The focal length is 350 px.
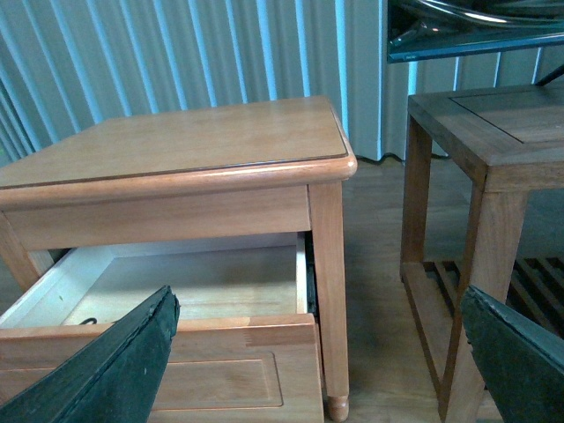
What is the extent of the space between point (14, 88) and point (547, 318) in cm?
202.3

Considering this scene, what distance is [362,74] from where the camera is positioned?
1408mm

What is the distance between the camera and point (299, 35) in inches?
53.61

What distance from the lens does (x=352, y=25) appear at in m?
1.327

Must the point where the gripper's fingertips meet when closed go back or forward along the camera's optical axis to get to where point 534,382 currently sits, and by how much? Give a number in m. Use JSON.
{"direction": "back", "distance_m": 0.024}

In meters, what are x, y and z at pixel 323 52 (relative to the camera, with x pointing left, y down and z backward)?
(-0.162, -0.647, -1.384)

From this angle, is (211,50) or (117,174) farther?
(211,50)

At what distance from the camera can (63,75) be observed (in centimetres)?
146.3

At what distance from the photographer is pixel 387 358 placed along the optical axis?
69.7cm

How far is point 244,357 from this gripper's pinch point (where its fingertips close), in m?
0.244

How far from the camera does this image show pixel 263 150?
419 mm

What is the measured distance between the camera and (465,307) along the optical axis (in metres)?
0.099

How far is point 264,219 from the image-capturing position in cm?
41.5

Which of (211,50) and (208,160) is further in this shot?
(211,50)

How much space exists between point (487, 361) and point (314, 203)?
318 millimetres

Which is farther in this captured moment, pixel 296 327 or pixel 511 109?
pixel 511 109

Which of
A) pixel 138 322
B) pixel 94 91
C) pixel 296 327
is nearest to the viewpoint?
pixel 138 322

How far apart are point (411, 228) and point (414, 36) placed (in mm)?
461

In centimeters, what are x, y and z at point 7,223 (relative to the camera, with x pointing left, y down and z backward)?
(34.4, 1.0, -43.3)

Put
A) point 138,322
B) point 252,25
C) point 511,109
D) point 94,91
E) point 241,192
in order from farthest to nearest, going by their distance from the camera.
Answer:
point 94,91 > point 252,25 > point 511,109 > point 241,192 > point 138,322

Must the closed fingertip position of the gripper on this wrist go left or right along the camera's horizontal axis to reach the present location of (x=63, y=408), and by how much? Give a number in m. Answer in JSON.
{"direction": "left", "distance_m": 0.043}

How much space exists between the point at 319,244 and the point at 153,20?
134.4cm

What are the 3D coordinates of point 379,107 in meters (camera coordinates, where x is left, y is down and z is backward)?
(-0.402, -0.453, -1.458)

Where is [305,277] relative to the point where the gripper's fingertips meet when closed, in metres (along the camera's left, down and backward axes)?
(-0.018, 0.049, -0.307)

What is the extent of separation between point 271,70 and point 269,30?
5.75 inches

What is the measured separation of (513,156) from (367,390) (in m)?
0.481

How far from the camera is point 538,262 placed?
0.809m
